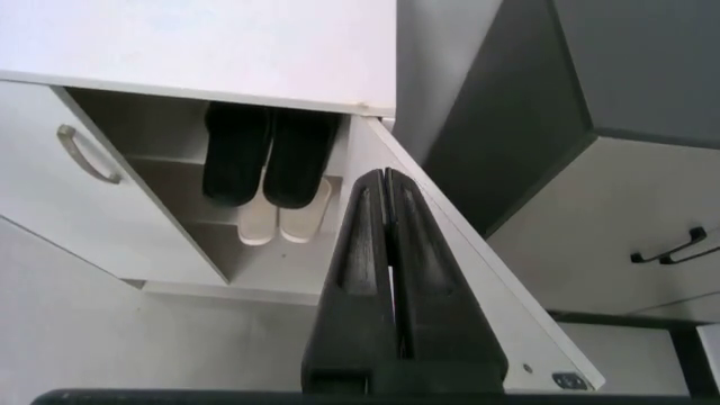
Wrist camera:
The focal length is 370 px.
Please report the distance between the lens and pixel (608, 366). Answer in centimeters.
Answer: 104.2 centimeters.
